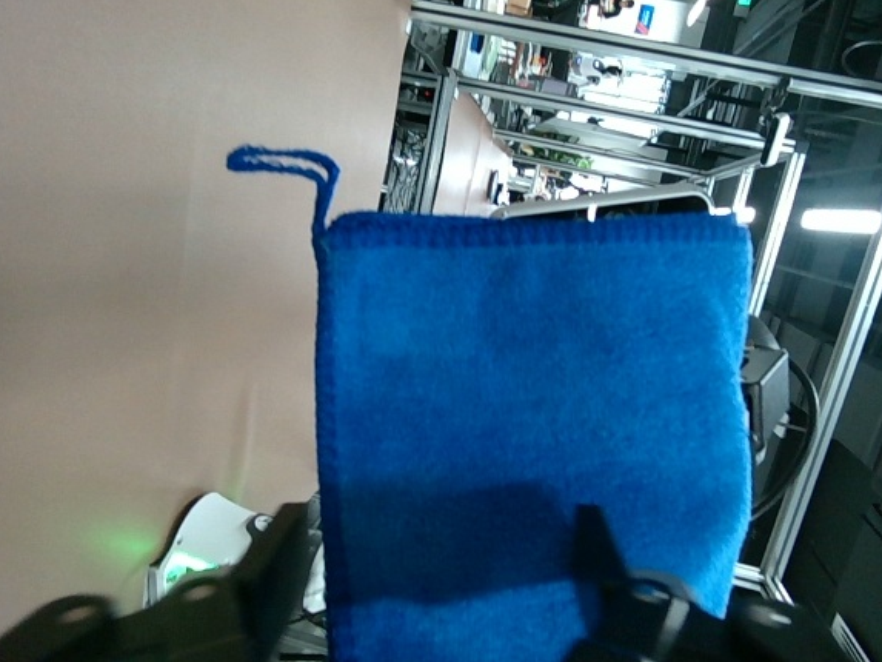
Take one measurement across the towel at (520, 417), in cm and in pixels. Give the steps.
Actual span ≈ 11.0 cm
Edges: (317, 417), (747, 417)
Span in the image = 747 − 317 = 430 px
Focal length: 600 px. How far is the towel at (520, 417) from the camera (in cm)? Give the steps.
Distance = focal length × actual span / span in the image = 600 × 11.0 / 430 = 15.3 cm
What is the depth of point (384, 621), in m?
0.145
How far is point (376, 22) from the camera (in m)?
0.981
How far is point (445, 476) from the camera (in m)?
0.151
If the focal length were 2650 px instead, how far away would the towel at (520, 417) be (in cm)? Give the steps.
Distance = focal length × actual span / span in the image = 2650 × 11.0 / 430 = 67.8 cm
